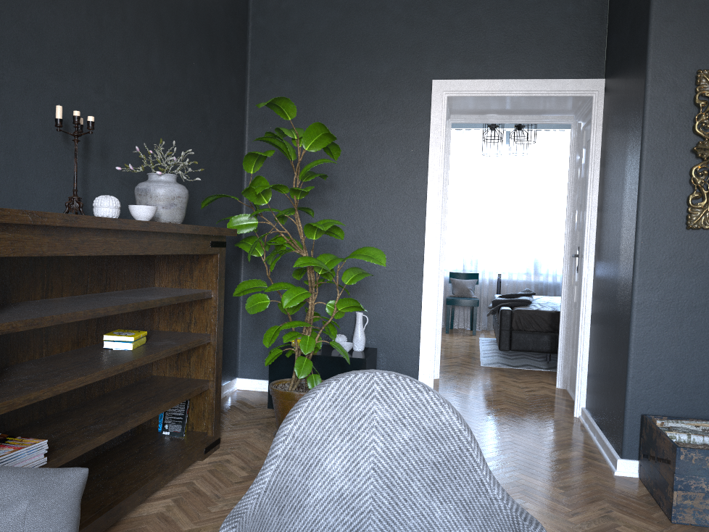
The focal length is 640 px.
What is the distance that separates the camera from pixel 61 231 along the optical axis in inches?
80.1

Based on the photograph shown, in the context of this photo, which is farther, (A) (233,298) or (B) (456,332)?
(B) (456,332)

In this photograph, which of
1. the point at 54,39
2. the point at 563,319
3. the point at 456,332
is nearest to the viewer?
the point at 54,39

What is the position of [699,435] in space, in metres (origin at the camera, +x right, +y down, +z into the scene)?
(1.52, 0.75, 2.81)

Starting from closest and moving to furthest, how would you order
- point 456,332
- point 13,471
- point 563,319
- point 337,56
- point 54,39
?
point 13,471
point 54,39
point 337,56
point 563,319
point 456,332

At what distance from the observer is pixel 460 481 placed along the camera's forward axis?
142 centimetres

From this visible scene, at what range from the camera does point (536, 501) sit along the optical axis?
9.33 ft

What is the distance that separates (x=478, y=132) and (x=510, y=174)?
0.73 m

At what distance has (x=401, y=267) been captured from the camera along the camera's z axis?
458cm

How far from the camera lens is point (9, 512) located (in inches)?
48.8

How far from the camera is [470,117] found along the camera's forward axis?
536cm

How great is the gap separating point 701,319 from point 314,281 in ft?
6.62

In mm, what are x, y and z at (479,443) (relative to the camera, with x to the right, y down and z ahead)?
(719, 1023, 3672)

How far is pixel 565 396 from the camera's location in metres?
5.01

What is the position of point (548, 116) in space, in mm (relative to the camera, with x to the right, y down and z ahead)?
(1577, -1217, 5248)

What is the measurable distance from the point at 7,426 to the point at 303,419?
1.53 metres

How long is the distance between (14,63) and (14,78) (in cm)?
6

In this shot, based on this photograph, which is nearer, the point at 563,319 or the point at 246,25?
the point at 246,25

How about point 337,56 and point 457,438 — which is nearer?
point 457,438

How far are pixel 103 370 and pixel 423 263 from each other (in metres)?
2.64

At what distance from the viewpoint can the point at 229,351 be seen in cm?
465

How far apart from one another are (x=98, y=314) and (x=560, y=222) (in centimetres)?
742

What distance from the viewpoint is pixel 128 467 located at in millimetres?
2829
